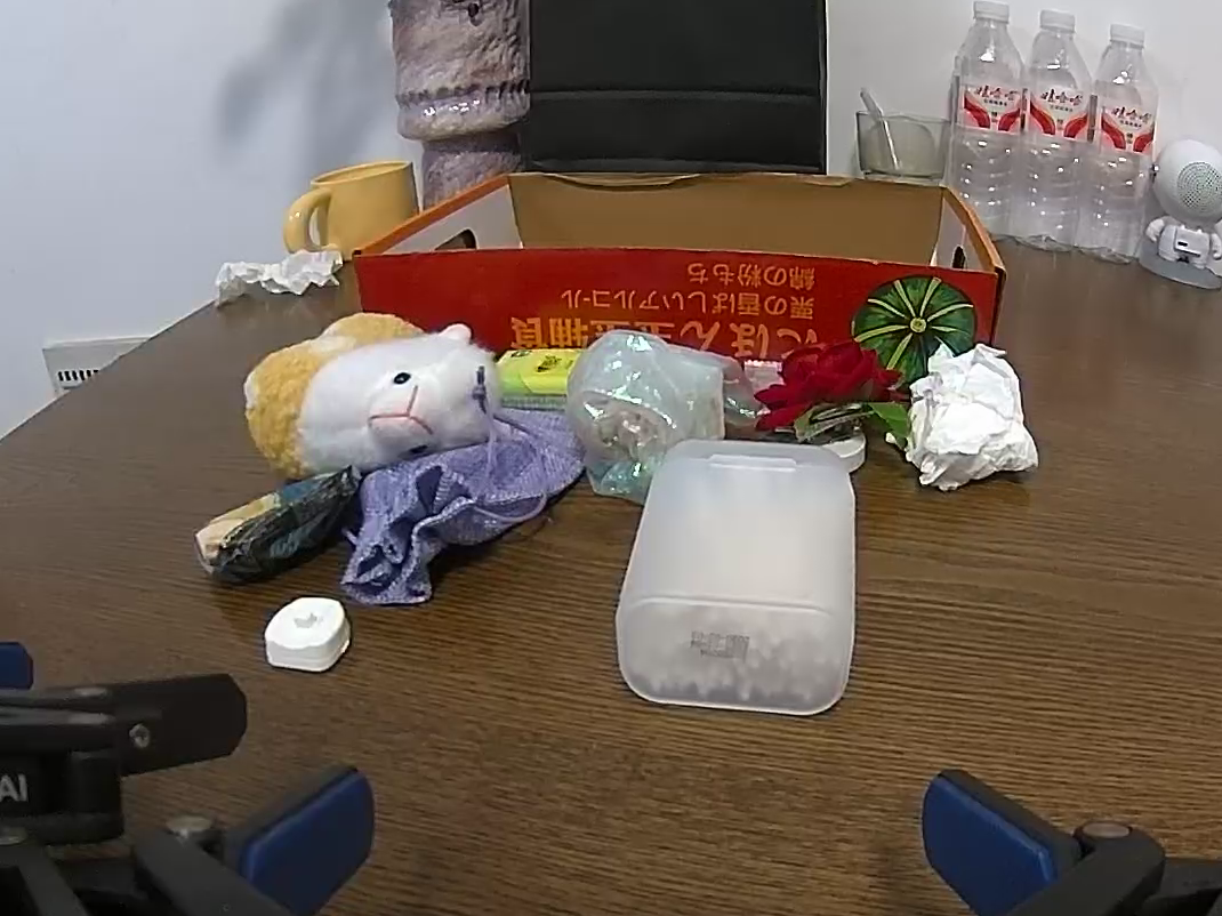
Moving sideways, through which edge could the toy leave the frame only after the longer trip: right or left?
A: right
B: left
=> A
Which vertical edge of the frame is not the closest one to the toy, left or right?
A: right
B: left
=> A
